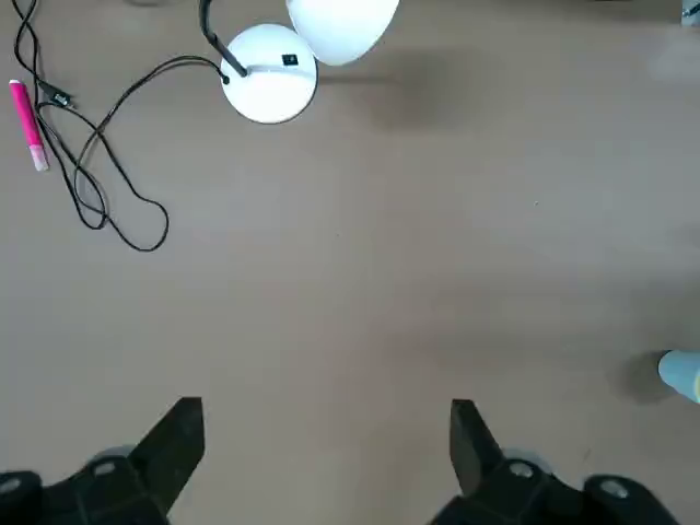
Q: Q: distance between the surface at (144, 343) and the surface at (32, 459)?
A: 261 millimetres
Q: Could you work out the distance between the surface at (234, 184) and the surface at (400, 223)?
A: 254 millimetres
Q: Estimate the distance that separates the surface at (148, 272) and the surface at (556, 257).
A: 616 millimetres
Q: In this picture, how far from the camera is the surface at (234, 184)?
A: 631 millimetres
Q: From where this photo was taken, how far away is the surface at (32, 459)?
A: 661 millimetres
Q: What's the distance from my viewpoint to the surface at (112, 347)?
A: 648 millimetres
